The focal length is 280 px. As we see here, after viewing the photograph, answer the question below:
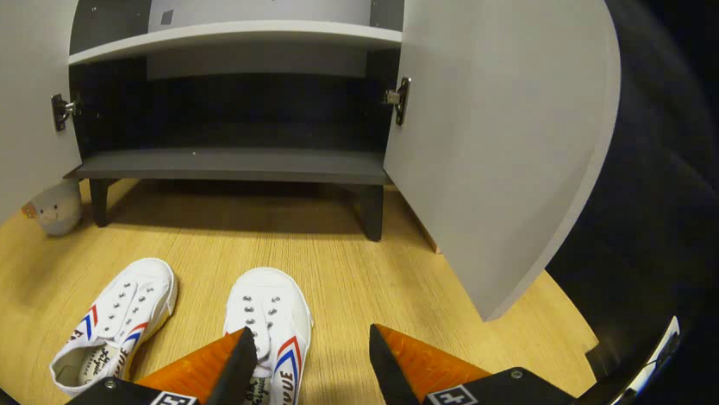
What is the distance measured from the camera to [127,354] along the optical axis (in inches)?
5.43

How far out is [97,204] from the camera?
0.990 feet

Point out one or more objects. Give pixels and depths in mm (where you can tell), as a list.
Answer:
- toy [54, 209]
- shoe cabinet [235, 165]: 348 mm

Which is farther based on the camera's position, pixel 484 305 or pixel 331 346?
pixel 331 346

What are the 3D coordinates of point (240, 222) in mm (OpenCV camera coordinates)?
(-192, 37, 418)

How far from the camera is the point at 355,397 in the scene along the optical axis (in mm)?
200

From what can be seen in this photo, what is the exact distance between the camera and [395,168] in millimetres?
345

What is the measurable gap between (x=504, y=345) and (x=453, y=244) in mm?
197

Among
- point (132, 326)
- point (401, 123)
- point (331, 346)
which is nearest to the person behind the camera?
point (132, 326)

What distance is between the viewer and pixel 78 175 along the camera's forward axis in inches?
9.95

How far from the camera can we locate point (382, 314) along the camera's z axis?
0.30 m

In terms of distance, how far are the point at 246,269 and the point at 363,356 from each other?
0.19 metres

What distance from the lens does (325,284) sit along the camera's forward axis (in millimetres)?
332

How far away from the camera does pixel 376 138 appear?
1.684 ft

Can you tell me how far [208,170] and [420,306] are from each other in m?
0.34

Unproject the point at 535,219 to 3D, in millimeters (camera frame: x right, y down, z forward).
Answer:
(106, 11, 140)

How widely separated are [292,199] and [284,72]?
1.053 ft

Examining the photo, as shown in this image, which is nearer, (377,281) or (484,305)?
(484,305)
